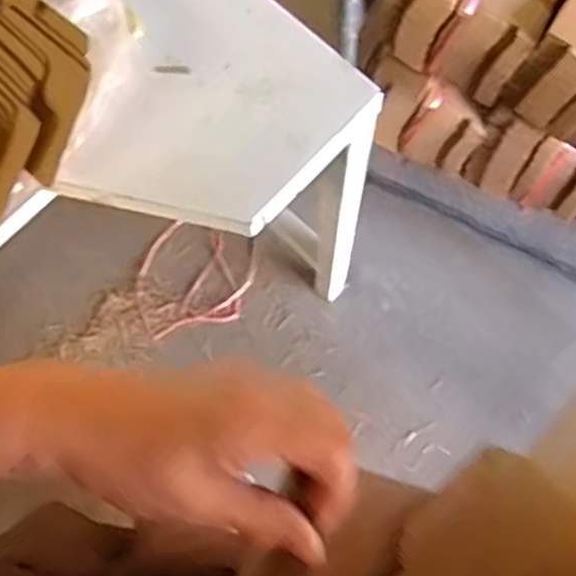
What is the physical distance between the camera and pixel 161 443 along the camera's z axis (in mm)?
268

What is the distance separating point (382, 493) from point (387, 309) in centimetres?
94.9

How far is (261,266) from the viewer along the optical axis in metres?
1.34

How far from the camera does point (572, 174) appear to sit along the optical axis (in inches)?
40.52

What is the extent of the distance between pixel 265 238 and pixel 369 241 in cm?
19.8

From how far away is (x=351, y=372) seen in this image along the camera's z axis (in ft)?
4.26

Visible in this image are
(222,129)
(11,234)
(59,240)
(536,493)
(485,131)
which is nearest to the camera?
(536,493)

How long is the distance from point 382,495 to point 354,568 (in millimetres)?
47

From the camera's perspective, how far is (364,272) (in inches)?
52.68

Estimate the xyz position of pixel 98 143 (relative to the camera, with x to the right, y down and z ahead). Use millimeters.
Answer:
(-164, -126, 639)

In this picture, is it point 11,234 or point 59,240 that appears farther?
point 59,240

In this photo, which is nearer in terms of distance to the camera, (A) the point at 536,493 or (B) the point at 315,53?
(A) the point at 536,493

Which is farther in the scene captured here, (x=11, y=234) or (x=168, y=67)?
(x=11, y=234)

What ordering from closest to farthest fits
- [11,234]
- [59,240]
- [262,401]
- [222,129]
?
1. [262,401]
2. [222,129]
3. [11,234]
4. [59,240]

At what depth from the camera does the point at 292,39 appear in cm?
68.5

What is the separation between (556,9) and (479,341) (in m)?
0.59

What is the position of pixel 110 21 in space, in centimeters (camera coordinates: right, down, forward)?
(-15.6, -23.6, 64.9)

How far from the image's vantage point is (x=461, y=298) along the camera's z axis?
4.180 feet

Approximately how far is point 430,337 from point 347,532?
926 mm

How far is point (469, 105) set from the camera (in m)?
1.04

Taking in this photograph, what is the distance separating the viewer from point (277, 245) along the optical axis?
4.395ft

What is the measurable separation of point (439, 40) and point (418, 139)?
0.22 metres

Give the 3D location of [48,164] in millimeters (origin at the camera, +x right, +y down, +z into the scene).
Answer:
(-197, -102, 606)
